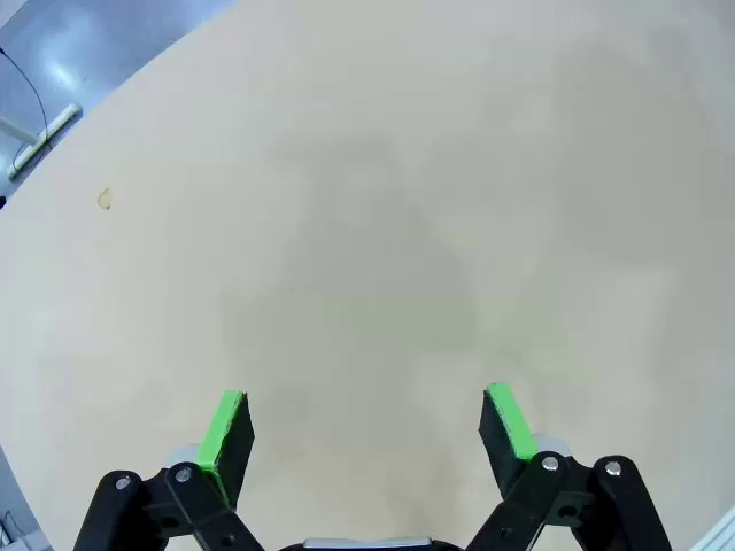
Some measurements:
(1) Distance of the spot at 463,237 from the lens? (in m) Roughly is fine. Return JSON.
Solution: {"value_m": 0.26}
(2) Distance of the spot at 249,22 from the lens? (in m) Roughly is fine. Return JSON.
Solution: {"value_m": 0.30}
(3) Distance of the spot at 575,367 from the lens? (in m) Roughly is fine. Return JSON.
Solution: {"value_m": 0.24}
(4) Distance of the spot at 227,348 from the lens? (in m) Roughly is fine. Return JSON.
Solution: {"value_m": 0.26}
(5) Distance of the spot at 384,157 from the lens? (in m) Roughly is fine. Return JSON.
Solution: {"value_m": 0.27}
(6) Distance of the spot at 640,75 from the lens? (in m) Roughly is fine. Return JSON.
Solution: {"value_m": 0.26}
